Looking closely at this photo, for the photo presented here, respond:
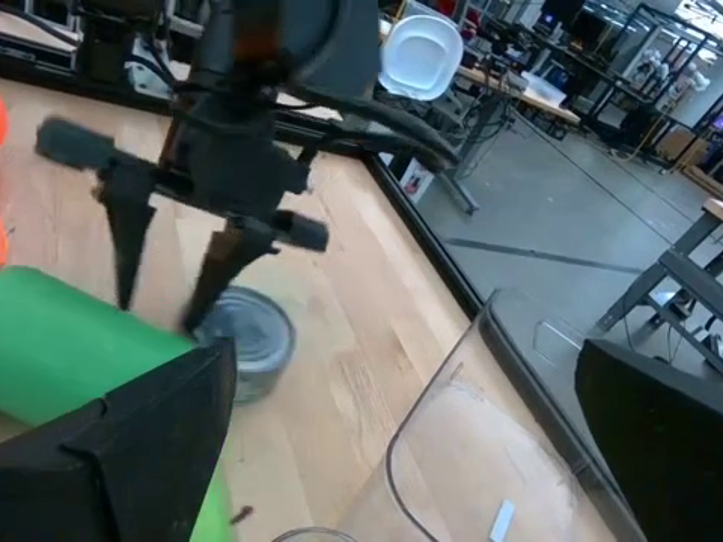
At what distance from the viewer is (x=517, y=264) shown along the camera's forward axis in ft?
9.369

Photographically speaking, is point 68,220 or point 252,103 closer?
point 252,103

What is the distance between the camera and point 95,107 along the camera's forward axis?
543 mm

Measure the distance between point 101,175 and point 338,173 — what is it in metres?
0.427

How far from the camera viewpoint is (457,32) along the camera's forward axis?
2159 mm

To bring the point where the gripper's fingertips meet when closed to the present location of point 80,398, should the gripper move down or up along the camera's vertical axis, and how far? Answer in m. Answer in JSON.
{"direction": "down", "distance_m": 0.046}

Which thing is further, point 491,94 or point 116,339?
point 491,94

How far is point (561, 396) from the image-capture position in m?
0.468

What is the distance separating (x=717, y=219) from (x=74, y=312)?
106.25 inches

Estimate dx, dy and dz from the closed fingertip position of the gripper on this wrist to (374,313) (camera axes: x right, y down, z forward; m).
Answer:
(0.003, 0.023, 0.371)

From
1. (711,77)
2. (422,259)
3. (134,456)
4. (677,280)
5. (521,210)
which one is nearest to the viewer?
(134,456)

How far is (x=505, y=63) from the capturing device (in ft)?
9.005

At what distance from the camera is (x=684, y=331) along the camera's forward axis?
99.47 inches

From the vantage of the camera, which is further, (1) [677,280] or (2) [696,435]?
(1) [677,280]

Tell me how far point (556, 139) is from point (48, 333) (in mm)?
5629

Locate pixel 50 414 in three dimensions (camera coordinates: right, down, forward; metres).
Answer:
(-0.160, 0.074, 0.245)

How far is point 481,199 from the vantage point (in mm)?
3394

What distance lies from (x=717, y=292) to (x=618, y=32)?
142.60 inches

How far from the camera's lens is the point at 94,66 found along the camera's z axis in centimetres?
53.6

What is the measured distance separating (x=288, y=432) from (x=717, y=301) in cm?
254.9

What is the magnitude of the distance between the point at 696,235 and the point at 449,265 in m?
2.314

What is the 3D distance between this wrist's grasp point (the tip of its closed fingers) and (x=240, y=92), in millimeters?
207

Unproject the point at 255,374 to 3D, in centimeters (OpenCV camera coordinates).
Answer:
(-6.9, 6.7, 31.6)

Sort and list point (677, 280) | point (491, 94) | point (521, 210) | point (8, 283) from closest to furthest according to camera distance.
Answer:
point (8, 283)
point (677, 280)
point (491, 94)
point (521, 210)

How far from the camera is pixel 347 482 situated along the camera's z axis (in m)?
0.327

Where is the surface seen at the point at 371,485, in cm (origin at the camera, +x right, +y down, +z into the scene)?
(0.7, 14.8, 33.3)

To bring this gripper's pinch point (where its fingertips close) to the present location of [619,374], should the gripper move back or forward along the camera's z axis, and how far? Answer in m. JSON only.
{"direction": "back", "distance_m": 0.020}
